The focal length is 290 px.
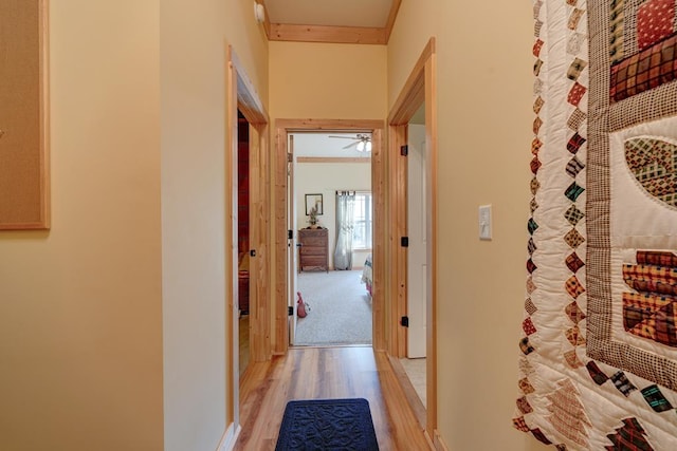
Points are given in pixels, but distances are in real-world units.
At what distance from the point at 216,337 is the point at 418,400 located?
1.37m

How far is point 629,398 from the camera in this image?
1.67ft

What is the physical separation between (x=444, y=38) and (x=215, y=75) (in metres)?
1.10

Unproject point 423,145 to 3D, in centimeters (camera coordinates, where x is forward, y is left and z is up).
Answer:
(255, -75, 71)

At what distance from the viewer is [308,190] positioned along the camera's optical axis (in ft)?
23.2

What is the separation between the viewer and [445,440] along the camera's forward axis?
138 cm

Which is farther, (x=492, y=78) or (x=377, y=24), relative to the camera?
(x=377, y=24)

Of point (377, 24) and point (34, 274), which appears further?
point (377, 24)

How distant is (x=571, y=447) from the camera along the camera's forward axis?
2.07 ft

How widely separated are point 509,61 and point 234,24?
150cm

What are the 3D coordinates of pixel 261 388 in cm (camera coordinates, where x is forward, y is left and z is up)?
(209, 55, -118)

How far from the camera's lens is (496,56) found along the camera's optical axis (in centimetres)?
96

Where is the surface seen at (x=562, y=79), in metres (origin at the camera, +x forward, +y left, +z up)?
(0.64, -0.50, 0.33)

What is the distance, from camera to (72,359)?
0.94 m

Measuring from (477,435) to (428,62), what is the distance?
5.61ft

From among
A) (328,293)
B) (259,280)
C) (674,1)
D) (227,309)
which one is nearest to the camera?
(674,1)

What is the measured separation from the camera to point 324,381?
7.06ft

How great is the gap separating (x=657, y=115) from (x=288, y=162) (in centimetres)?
249

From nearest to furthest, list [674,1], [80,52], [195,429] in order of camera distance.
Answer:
[674,1] < [80,52] < [195,429]

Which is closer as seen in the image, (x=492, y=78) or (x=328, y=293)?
(x=492, y=78)

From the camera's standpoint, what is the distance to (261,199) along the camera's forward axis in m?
2.51

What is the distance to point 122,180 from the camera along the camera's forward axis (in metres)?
0.92

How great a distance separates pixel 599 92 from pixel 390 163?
6.61ft
